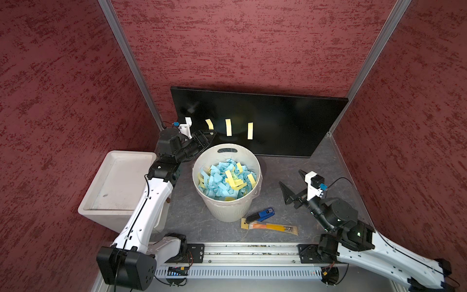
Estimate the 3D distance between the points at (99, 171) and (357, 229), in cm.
92.2
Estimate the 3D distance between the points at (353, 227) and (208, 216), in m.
0.600
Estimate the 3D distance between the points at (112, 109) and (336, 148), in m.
1.305
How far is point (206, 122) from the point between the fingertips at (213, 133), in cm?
5.4
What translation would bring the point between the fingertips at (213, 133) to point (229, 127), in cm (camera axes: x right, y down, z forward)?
6.5, -2.7, 0.0
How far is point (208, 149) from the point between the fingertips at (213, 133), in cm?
7.3
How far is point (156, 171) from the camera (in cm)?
51.6
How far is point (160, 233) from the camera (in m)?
0.808
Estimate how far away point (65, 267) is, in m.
0.571
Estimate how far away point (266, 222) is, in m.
0.834
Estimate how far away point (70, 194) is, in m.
0.588
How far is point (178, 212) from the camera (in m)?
0.870
